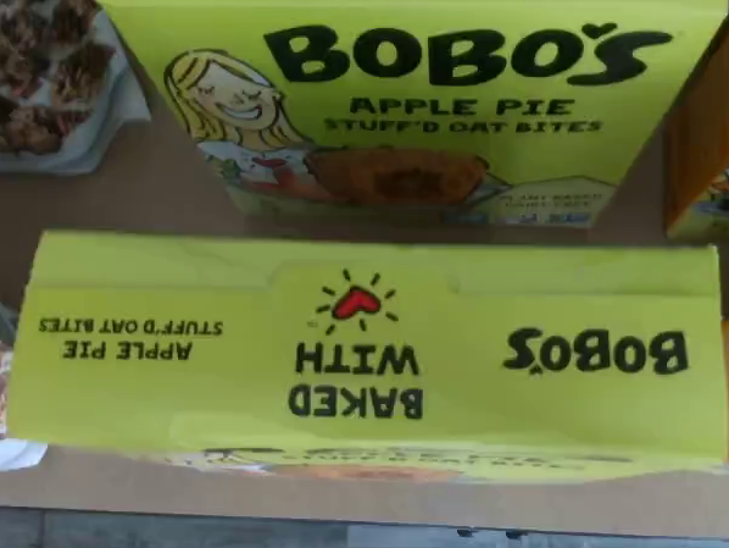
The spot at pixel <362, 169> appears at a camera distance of 10 in.
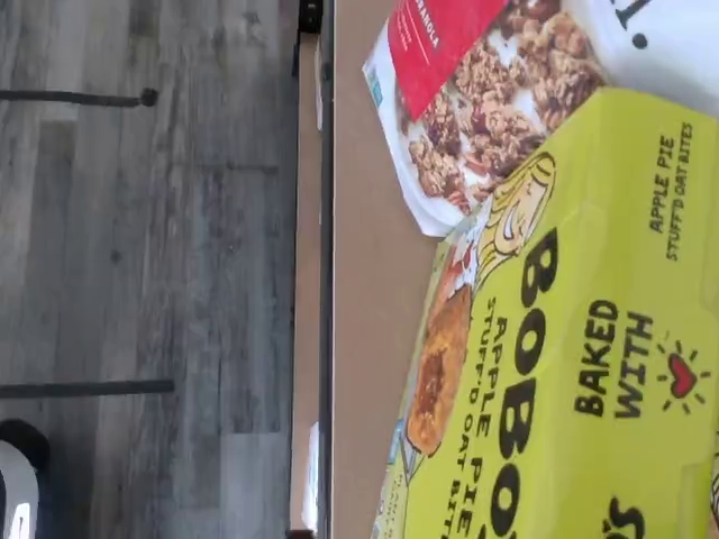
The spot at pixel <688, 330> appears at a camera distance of 7 in.
